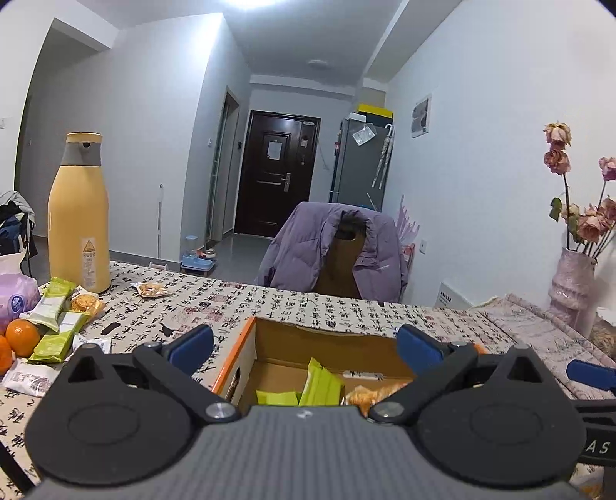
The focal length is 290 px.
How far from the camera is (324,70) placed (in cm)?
342.0

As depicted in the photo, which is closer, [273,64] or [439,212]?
[439,212]

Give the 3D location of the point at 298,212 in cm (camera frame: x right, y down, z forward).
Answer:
(-3.2, -18.6, 119.9)

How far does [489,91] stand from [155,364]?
1662mm

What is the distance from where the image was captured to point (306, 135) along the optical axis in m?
4.376

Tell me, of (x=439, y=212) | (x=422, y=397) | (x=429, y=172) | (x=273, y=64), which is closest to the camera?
(x=422, y=397)

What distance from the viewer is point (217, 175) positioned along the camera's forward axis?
141.52 inches

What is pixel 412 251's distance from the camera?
2.022 m

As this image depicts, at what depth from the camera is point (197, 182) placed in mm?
2761

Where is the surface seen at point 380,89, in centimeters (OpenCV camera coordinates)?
(96.3, -215.2, 318.3)

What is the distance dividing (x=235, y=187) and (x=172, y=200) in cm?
206.6

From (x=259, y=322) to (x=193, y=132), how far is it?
2520 millimetres

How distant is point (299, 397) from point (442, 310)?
506mm

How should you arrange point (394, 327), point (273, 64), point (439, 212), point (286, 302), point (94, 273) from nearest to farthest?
point (94, 273), point (394, 327), point (286, 302), point (439, 212), point (273, 64)

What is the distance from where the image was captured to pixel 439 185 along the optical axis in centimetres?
169.2

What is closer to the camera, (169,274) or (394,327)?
(394,327)

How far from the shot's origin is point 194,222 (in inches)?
113.75

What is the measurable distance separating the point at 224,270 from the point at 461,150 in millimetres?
2349

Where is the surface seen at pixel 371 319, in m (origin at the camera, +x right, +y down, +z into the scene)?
(0.133, 0.128, 0.565)

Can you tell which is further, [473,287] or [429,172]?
[429,172]

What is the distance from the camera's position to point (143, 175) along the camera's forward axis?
237.2 centimetres

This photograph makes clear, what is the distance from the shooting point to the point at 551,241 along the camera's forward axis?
727mm

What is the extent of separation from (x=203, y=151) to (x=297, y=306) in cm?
267.3
